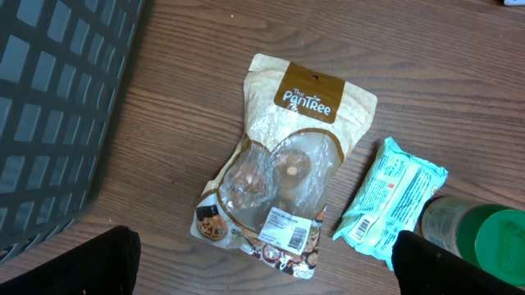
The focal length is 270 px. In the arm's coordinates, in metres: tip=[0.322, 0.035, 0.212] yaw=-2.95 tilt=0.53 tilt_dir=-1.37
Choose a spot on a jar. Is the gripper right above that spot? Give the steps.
Jar: at (481, 241)
Spot straight below the gripper: (263, 193)
Offset right in the picture ≈ 0.186 m
Offset up in the picture ≈ -0.033 m
Picture right, in the arm's axes = (cos(yaw), sin(yaw)) = (cos(-2.95), sin(-2.95)) = (-0.982, -0.190)
Picture up, in the arm's axes = (-sin(yaw), cos(yaw)) = (0.190, -0.982)
Move = offset right × picture right + offset up × picture up = 0.186 × (-0.982, -0.190) + (-0.033) × (0.190, -0.982) = (-0.189, -0.003) m
New position = tip + move = (0.322, 0.035) + (-0.189, -0.003) = (0.133, 0.032) m
Length of the move = √((-0.189)² + (-0.003)²) = 0.189 m
Lined up (within 0.02 m)? 0.189 ≥ 0.02, so no
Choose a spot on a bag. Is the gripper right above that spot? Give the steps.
Bag: at (282, 164)
Spot straight below the gripper: (263, 193)
Offset right in the picture ≈ 0.020 m
Offset up in the picture ≈ 0.031 m
Picture right, in the arm's axes = (cos(yaw), sin(yaw)) = (cos(-2.95), sin(-2.95)) = (-0.982, -0.190)
Picture up, in the arm's axes = (-sin(yaw), cos(yaw)) = (0.190, -0.982)
Move = offset right × picture right + offset up × picture up = 0.020 × (-0.982, -0.190) + 0.031 × (0.190, -0.982) = (-0.014, -0.034) m
New position = tip + move = (0.322, 0.035) + (-0.014, -0.034) = (0.308, 0.001) m
Length of the move = √((-0.014)² + (-0.034)²) = 0.037 m
Lined up (within 0.02 m)? 0.037 ≥ 0.02, so no
